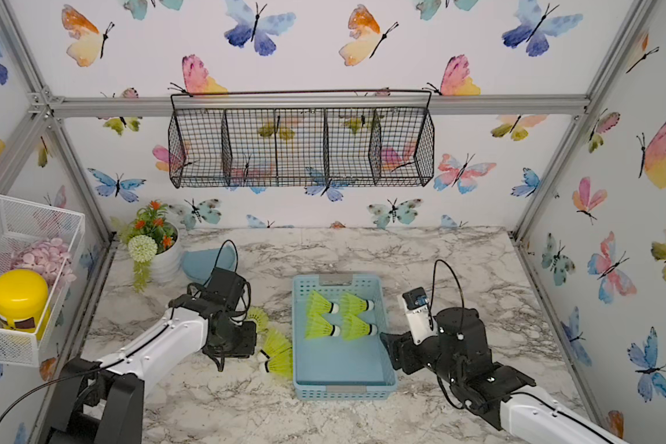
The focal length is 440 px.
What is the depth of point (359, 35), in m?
0.868
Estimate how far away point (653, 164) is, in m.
0.810
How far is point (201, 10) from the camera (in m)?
0.835
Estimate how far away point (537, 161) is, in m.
1.079
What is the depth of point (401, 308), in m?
0.758
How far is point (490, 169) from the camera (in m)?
1.112
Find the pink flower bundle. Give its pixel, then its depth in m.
(51, 257), 0.704 m
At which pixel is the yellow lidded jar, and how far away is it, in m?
(20, 296), 0.642 m
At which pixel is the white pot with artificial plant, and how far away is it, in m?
(152, 239), 1.025 m
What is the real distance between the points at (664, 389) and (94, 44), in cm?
125.8
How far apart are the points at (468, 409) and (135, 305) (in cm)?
79.4
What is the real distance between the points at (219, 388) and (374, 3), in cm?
82.8
